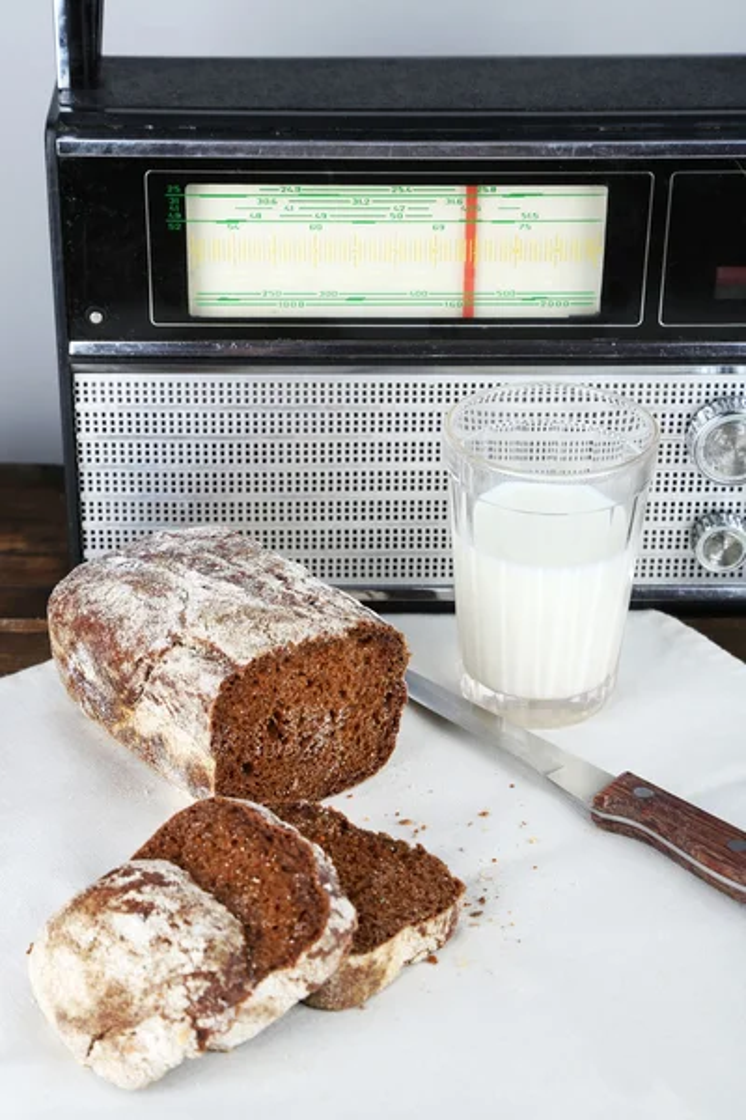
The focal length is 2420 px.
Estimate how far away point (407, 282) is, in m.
0.836
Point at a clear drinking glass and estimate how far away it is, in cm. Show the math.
Position in the image: (545, 542)
Opposite edges: (534, 725), (552, 381)
Apparent size = √((552 − 534)² + (725 − 381)²) = 344 px
True size ≈ 11.6 cm
Depth = focal length × true size ÷ apparent size = 2420 × 11.6 ÷ 344 = 81.6 cm
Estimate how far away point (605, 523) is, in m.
0.809
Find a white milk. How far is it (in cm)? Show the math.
Position in the image: (543, 588)
Opposite edges: (530, 699), (558, 484)
Apparent size = √((558 − 530)² + (699 − 484)²) = 217 px
True size ≈ 7.3 cm
Depth = focal length × true size ÷ apparent size = 2420 × 7.3 ÷ 217 = 81.4 cm
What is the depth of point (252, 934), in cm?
68.6
